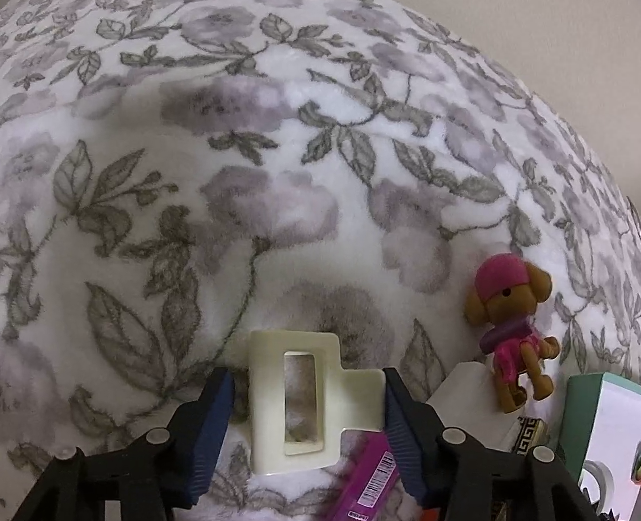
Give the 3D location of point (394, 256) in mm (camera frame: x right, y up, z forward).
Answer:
(38, 3, 161)

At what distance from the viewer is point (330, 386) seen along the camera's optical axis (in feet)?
0.36

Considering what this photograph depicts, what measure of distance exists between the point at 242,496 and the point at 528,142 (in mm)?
337

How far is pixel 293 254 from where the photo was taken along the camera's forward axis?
0.15 m

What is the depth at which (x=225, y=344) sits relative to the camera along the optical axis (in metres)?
0.13

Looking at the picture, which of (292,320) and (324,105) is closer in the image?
(292,320)

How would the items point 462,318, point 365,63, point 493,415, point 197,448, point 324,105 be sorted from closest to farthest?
point 197,448, point 493,415, point 462,318, point 324,105, point 365,63

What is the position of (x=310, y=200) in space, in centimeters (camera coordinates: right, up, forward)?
(-0.5, 3.0, 15.9)

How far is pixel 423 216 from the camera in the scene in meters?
0.17

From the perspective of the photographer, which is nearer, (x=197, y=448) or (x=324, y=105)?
(x=197, y=448)

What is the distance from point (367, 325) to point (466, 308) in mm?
59

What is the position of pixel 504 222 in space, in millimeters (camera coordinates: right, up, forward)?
(123, 28, 189)

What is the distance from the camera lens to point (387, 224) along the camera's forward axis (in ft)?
0.54

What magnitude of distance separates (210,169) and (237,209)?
0.03m

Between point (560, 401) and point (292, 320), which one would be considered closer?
point (292, 320)

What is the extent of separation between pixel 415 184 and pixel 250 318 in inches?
4.68

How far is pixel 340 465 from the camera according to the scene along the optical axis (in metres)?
0.12

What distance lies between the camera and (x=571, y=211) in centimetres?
22.6

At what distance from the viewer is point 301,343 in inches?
4.34

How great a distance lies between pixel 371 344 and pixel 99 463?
11.9cm

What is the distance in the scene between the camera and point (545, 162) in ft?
0.78

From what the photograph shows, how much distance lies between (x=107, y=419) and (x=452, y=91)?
319 mm

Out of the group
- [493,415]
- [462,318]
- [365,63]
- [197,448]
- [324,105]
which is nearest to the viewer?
[197,448]
